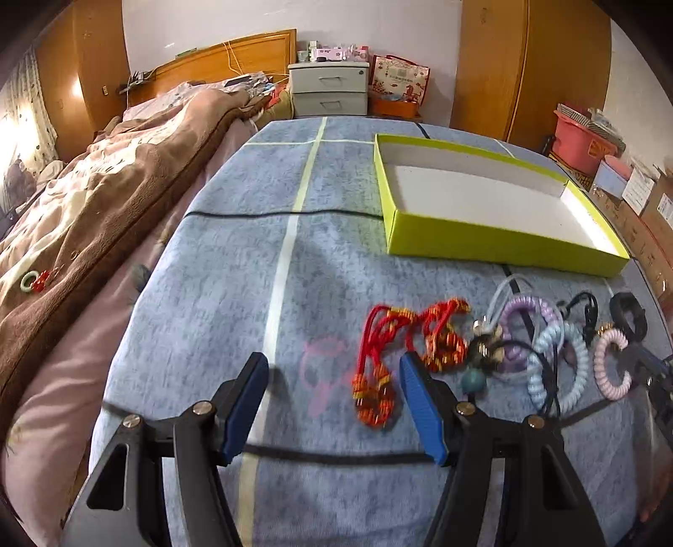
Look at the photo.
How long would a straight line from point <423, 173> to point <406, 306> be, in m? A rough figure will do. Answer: Approx. 0.17 m.
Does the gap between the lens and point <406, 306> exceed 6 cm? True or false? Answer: True.
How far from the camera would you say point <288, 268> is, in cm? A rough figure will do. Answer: Approx. 15 cm.
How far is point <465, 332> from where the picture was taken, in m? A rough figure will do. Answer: Approx. 0.13 m.
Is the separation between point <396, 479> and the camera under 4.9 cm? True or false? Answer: False.
